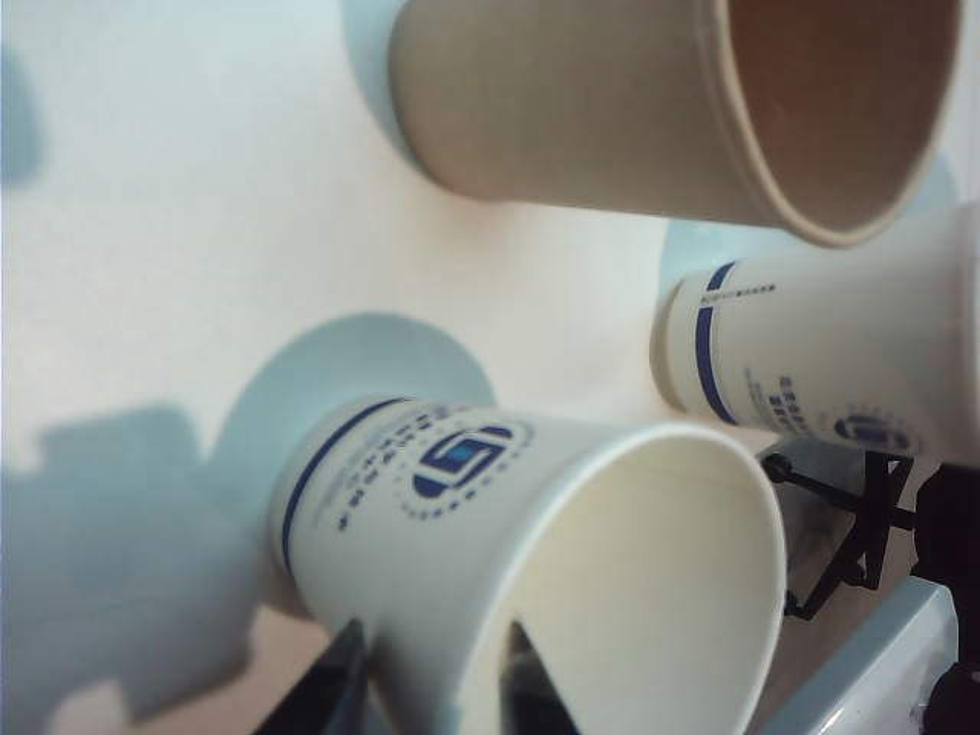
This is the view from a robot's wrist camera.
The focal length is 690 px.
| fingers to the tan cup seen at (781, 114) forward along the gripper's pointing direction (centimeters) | 8 |
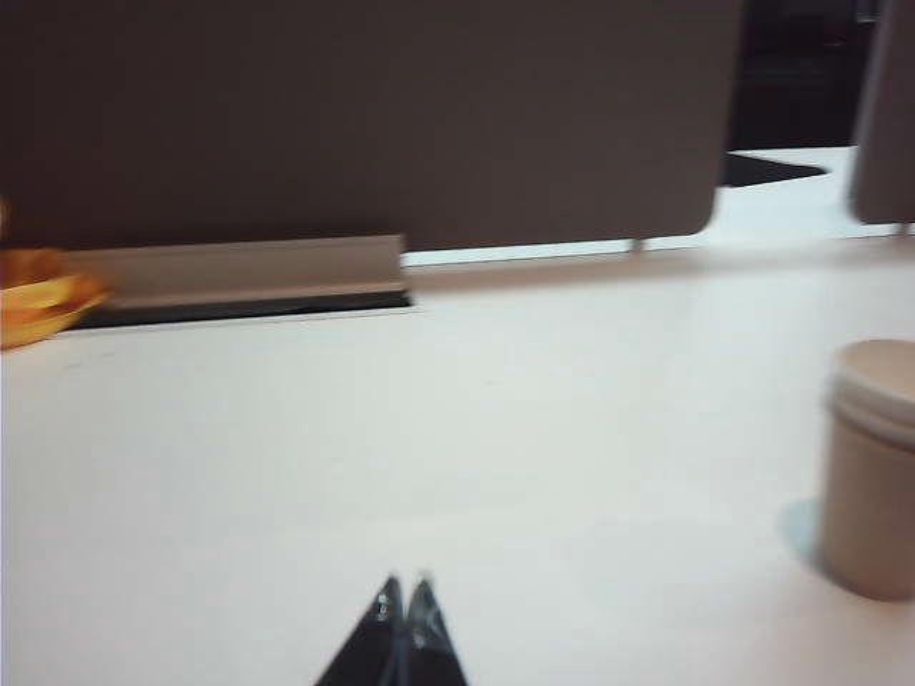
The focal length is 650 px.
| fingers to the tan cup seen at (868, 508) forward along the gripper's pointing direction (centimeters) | 17 |
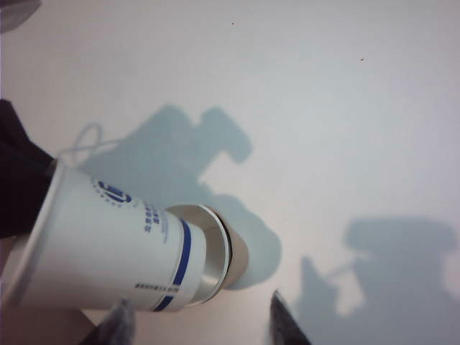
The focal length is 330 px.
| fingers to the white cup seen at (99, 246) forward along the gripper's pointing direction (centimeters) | 5 |
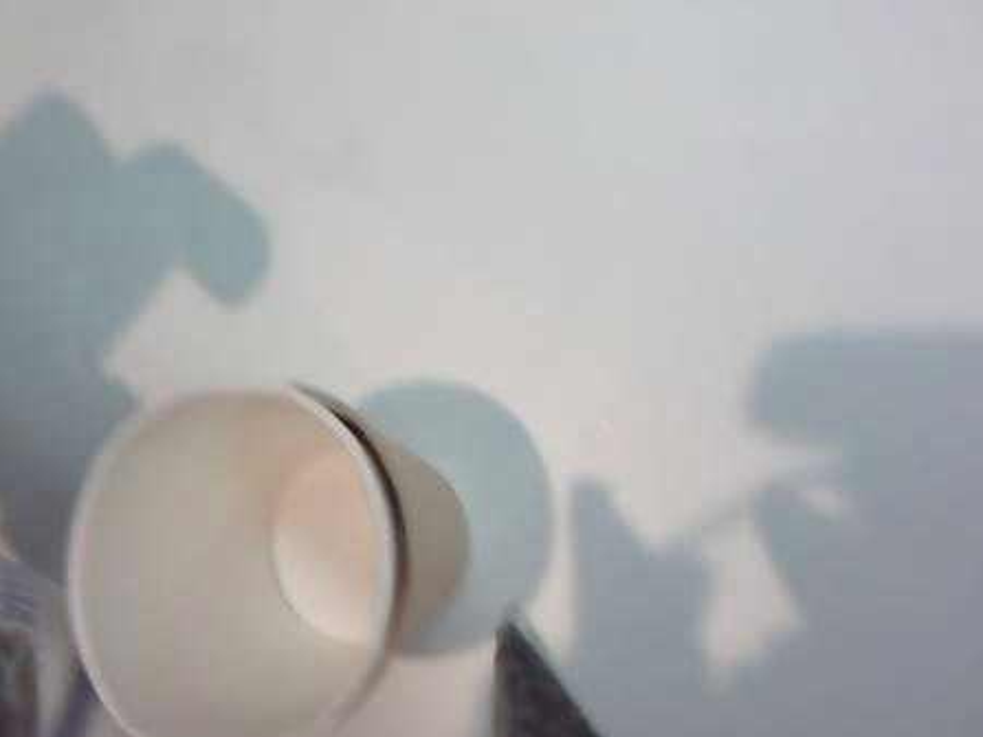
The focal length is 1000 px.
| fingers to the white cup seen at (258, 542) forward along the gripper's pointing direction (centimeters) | 14 |
